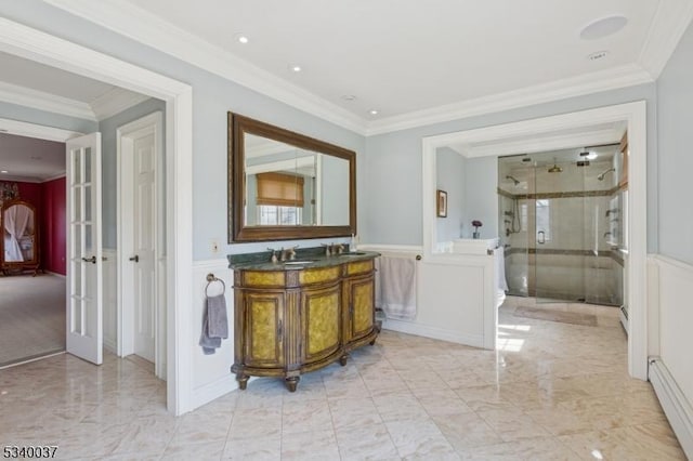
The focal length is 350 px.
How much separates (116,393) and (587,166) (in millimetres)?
7011

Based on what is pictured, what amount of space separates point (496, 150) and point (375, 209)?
2643 mm

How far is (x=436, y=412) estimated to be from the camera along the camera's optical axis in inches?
92.5

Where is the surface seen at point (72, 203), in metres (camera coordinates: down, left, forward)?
(-0.26, 2.73, 3.49)

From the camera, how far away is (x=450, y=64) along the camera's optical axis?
273cm

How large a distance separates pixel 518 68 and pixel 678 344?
7.29 feet

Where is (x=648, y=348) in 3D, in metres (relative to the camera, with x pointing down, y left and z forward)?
(0.93, -2.38, 2.76)

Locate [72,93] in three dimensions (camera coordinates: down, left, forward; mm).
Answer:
(-1237, 2479, 3166)

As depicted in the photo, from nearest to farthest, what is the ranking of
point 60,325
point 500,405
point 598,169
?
point 500,405 < point 60,325 < point 598,169

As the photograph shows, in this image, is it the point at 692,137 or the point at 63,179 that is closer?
the point at 692,137

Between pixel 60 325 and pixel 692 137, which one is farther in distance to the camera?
pixel 60 325

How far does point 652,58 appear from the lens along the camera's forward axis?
2539 mm

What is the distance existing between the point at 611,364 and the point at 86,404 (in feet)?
14.0

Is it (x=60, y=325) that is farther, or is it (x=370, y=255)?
(x=60, y=325)

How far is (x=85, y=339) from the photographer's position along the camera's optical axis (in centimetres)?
333

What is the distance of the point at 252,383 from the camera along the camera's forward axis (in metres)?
2.80

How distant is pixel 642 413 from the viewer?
90.4 inches

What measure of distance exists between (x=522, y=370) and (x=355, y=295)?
5.14 feet

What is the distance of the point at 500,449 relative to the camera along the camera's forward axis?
1.95m

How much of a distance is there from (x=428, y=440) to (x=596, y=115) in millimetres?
2922

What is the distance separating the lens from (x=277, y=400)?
254 cm

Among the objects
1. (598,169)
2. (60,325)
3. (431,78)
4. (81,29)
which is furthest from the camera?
(598,169)

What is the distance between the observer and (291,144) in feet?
10.8
